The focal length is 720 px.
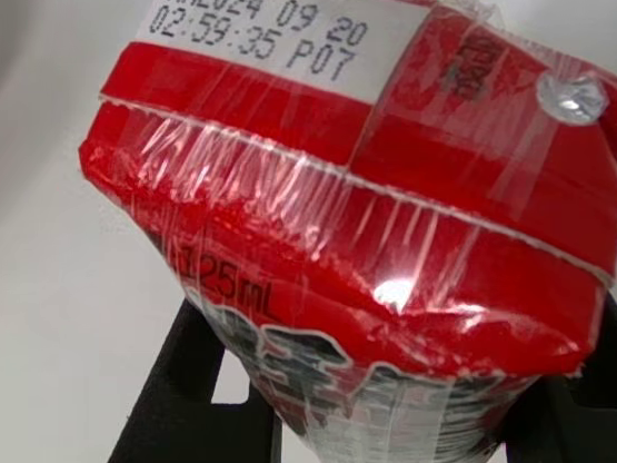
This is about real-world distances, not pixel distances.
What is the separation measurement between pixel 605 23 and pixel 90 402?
0.228 meters

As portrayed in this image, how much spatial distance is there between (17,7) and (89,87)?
56mm

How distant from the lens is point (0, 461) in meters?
0.231

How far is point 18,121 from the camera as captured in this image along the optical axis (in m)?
0.278

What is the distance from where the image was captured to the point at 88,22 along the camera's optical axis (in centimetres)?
29.2

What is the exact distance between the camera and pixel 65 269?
25.3cm

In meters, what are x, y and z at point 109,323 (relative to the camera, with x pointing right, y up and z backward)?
(-0.067, -0.031, -0.244)

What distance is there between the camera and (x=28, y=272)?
254 mm

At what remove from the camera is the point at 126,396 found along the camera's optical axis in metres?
0.234

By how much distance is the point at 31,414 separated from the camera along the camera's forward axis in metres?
0.235

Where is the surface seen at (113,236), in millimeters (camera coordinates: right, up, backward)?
(-69, -2, -255)

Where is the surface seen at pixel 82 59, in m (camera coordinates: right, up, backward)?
(-0.090, 0.069, -0.286)

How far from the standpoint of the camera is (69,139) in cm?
27.2

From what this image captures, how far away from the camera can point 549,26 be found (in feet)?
0.883
